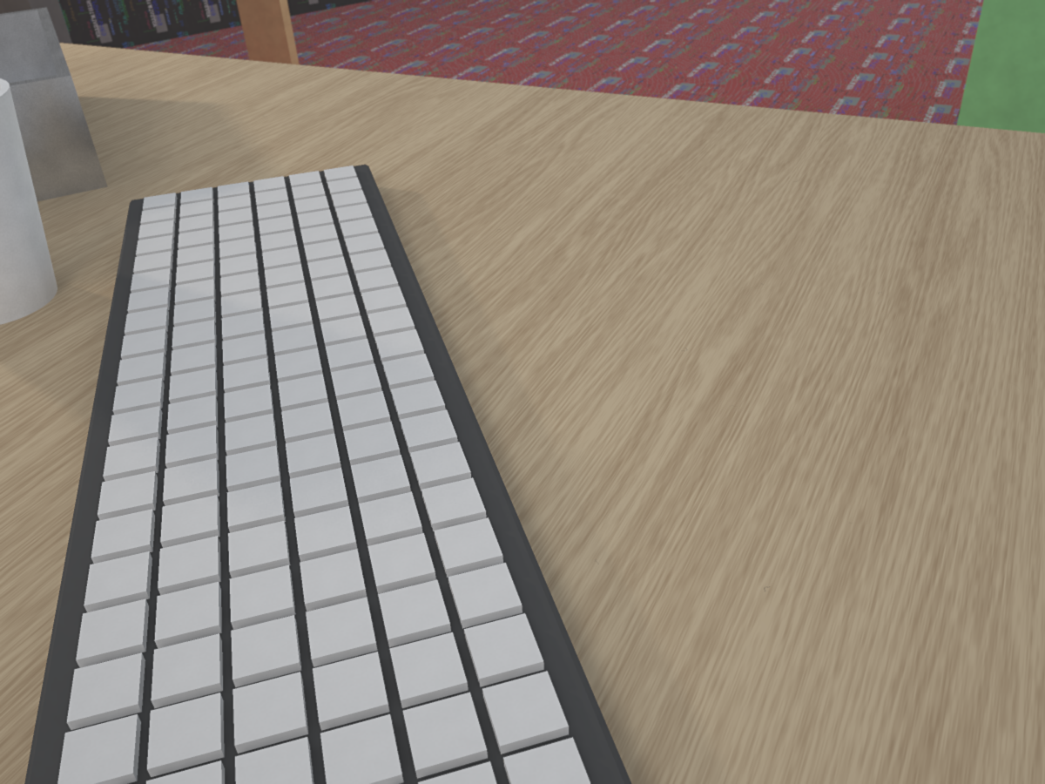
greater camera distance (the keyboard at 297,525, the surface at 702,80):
surface at 702,80
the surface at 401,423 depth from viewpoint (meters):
0.307
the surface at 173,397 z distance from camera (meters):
0.325
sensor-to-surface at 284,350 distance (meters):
0.348
